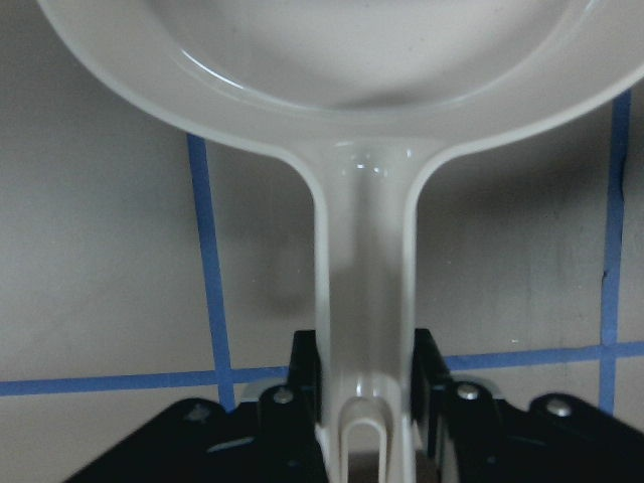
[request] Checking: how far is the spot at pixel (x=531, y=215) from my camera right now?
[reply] 0.272 meters
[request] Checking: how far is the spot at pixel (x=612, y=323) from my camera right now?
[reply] 0.286 meters
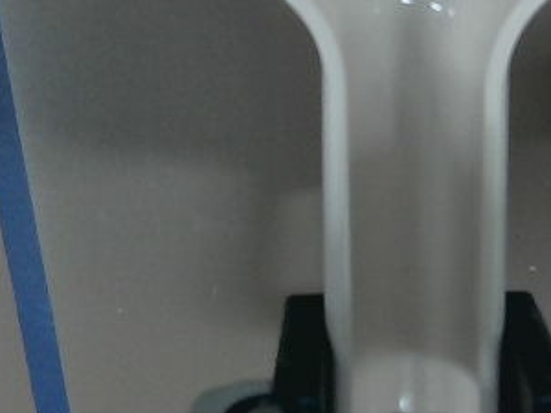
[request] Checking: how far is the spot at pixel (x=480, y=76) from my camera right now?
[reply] 0.141 meters
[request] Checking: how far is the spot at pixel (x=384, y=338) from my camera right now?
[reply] 0.150 meters
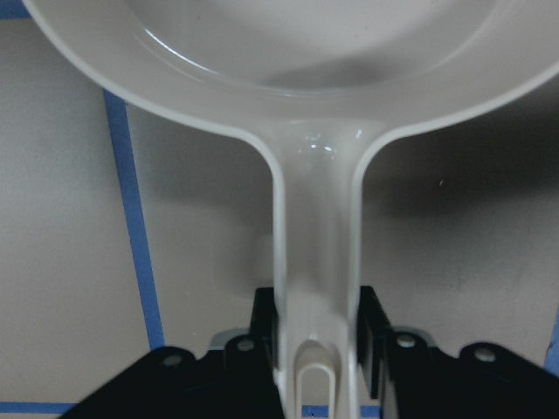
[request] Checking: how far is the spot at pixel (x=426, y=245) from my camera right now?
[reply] 0.217 meters
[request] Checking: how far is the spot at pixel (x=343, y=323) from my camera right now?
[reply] 0.151 meters
